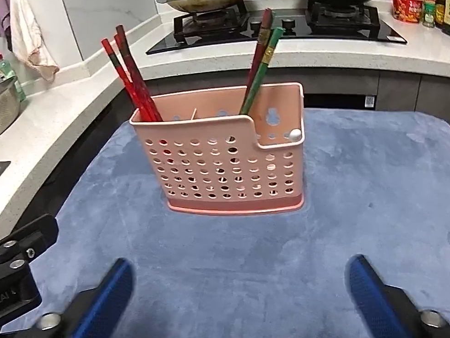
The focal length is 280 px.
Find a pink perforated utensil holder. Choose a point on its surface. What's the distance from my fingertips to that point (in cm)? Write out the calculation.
Where the fingertips would meet: pixel (243, 263), depth ≈ 12.9 cm
Pink perforated utensil holder: pixel (226, 161), depth ≈ 30.3 cm
Forward = object depth − fingertip depth = 30.3 − 12.9 = 17.4 cm
Right of the fingertips ≈ -1.7 cm
Down from the fingertips ≈ -6.2 cm
Distance = √(forward² + right² + down²) = √(17.4² + (-1.7)² + (-6.2)²) = 18.5 cm
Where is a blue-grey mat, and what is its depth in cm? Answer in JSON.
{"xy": [240, 311], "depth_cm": 27.5}
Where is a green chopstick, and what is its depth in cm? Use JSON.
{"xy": [263, 64], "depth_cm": 25.8}
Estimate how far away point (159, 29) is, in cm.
101.9
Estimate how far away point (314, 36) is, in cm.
66.5
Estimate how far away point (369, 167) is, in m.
0.39
